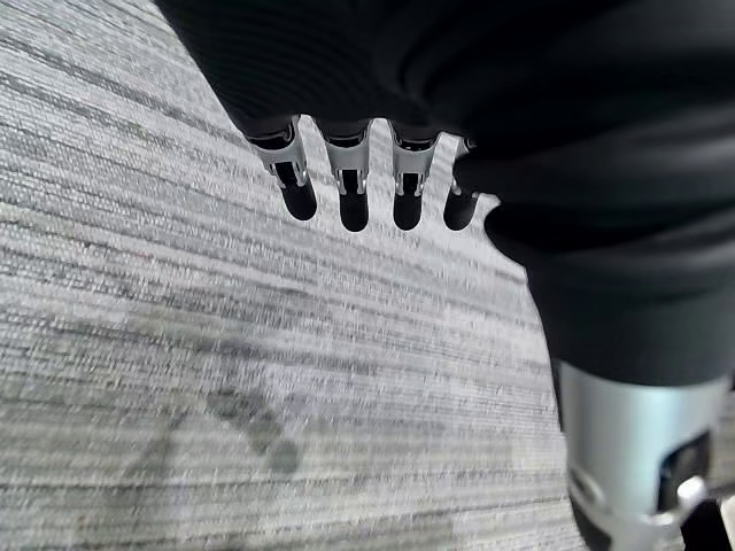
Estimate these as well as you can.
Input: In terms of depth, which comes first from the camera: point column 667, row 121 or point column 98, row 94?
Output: point column 667, row 121
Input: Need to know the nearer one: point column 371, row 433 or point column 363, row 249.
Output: point column 371, row 433
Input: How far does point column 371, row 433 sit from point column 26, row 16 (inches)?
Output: 18.0
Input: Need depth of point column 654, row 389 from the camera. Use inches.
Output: 2.4
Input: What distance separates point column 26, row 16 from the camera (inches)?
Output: 11.3
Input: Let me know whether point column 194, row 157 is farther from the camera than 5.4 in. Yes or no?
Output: Yes.
